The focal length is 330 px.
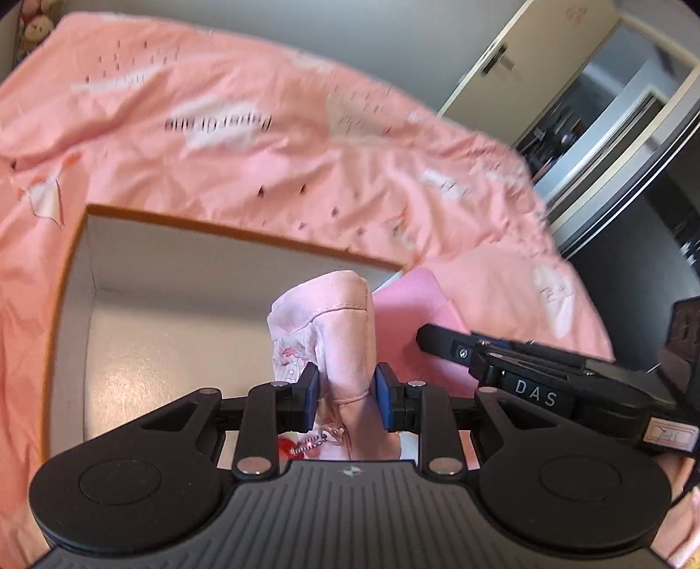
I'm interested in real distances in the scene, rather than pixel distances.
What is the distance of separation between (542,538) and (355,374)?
0.342 ft

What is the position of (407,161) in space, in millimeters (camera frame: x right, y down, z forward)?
(134, -315, 725)

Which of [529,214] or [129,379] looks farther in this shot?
[529,214]

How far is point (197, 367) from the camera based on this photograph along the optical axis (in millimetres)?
277

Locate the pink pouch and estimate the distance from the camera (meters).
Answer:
(336,345), 0.138 meters

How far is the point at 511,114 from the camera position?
1.793 metres

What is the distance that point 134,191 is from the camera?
0.312 metres

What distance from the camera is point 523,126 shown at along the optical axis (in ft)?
6.229

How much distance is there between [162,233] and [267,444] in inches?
8.42

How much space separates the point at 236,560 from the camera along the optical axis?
3.6 centimetres

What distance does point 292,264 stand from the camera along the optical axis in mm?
295

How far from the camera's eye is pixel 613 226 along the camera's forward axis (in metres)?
1.488

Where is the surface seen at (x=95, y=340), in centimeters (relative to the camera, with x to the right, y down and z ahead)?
(-22.8, 4.1, 22.5)

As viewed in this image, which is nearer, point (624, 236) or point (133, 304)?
point (133, 304)

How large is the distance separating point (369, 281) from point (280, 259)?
104mm

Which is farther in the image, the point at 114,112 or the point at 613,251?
the point at 613,251

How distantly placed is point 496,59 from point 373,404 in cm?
210.4

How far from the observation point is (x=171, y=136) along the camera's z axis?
0.397m
